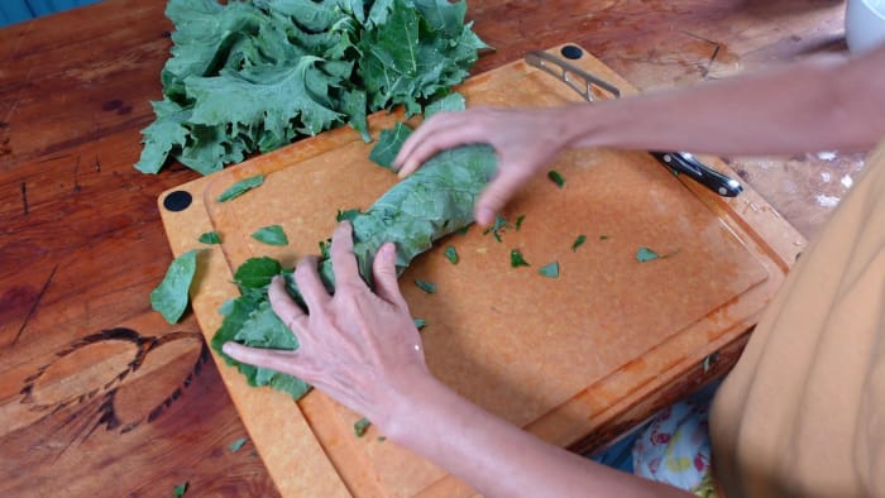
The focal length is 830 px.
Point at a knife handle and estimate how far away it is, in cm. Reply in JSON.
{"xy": [699, 172], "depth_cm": 86.7}
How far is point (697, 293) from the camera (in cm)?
81.2
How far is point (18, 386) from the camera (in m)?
0.75
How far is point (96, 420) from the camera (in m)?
0.73
